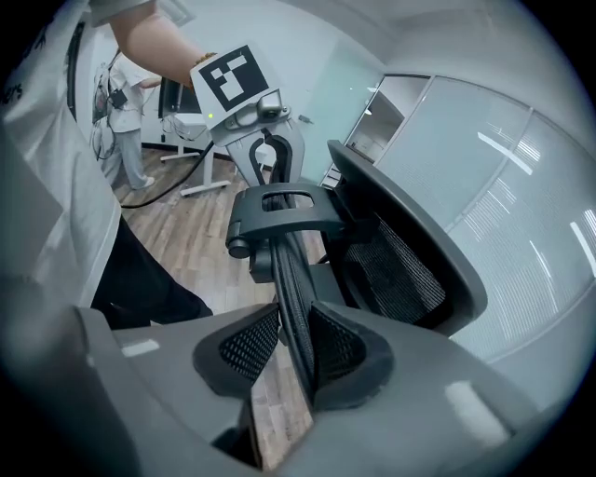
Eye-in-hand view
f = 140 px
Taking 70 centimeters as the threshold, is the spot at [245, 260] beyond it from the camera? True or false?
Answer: True.
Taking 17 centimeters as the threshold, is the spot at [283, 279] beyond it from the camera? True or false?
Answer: False.
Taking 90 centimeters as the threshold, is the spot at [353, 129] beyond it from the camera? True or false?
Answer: True.
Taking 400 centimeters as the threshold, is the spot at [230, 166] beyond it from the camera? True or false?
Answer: False.
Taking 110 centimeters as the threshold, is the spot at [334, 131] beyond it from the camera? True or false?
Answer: True.
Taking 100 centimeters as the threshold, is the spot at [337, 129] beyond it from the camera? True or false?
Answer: True.
